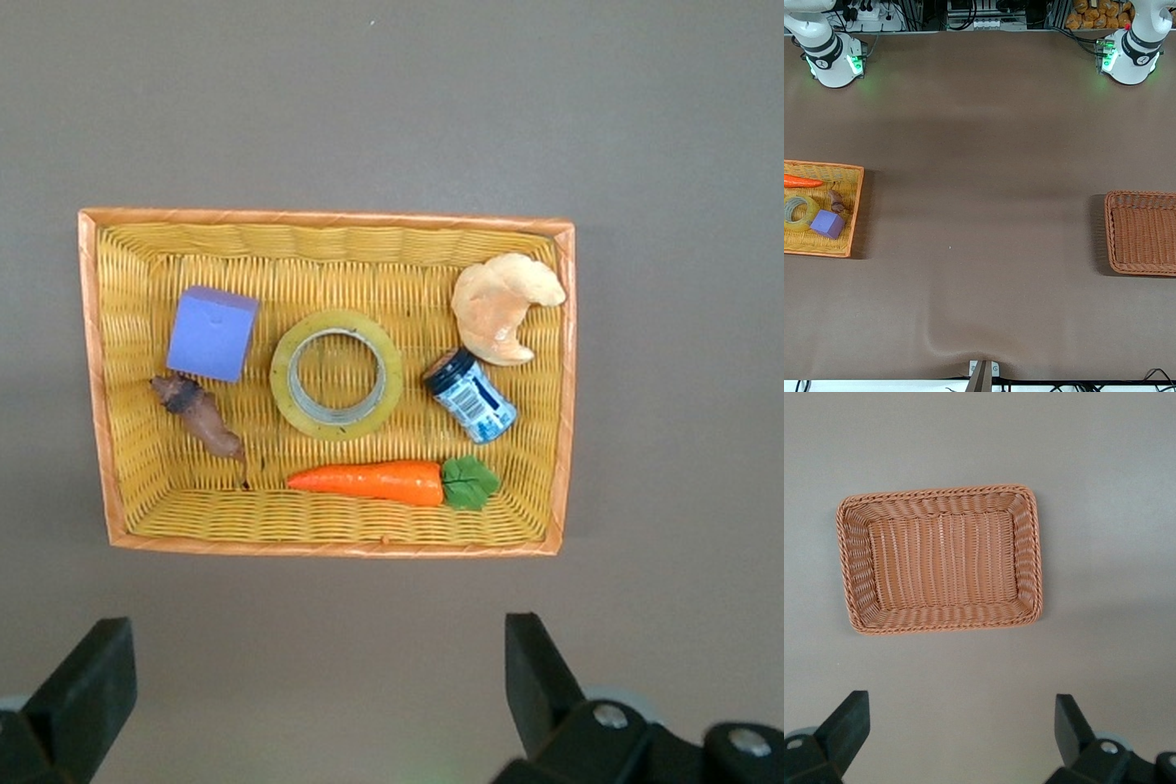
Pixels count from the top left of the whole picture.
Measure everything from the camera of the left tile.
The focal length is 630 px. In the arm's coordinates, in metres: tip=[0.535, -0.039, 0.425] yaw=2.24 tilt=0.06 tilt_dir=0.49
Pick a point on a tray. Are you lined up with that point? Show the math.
Tray: pixel (327, 219)
Going straight down, the gripper lands at: (351, 377)
Error right in the picture ≈ -0.017 m
Error up in the picture ≈ 0.135 m
Picture right, in the arm's axes = (cos(yaw), sin(yaw)) = (cos(2.24), sin(2.24)) = (-0.620, 0.784)
Picture up, in the arm's axes = (-sin(yaw), cos(yaw)) = (-0.784, -0.620)
Move = error right × picture right + error up × picture up = -0.017 × (-0.620, 0.784) + 0.135 × (-0.784, -0.620) = (-0.095, -0.097) m
New position = tip + move = (0.535, -0.039) + (-0.095, -0.097) = (0.440, -0.136) m
Length of the move = √((-0.095)² + (-0.097)²) = 0.136 m
Lined up (within 0.02 m)? 0.136 ≥ 0.02, so no
